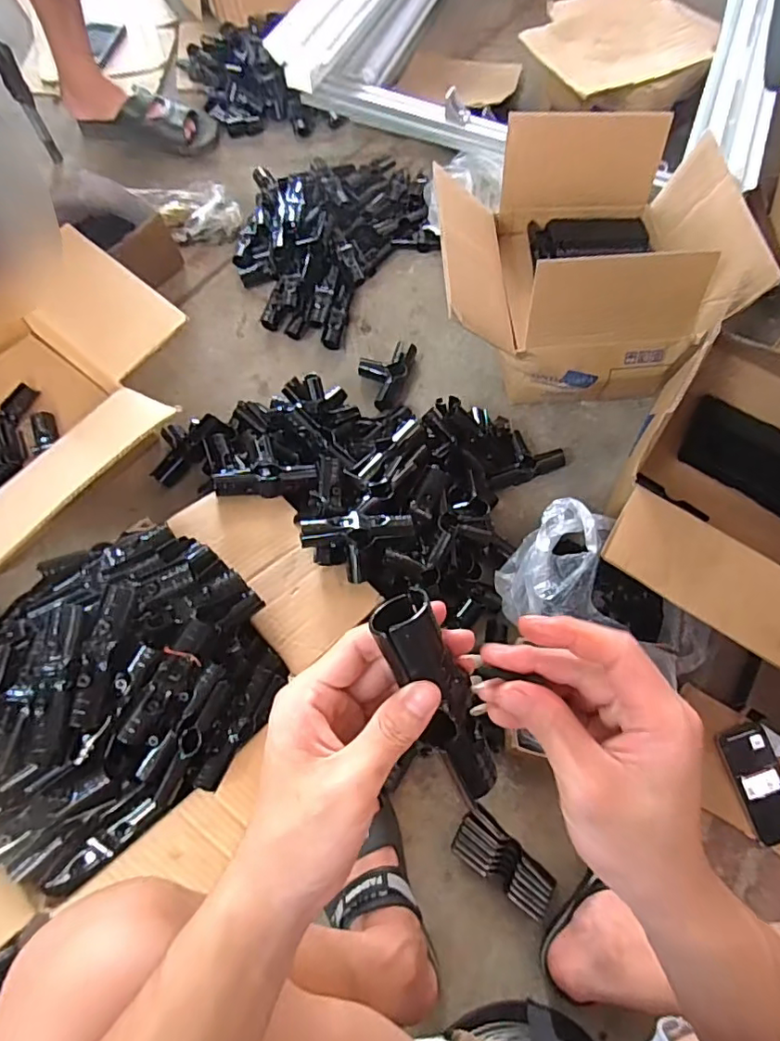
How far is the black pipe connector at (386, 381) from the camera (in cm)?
93.9
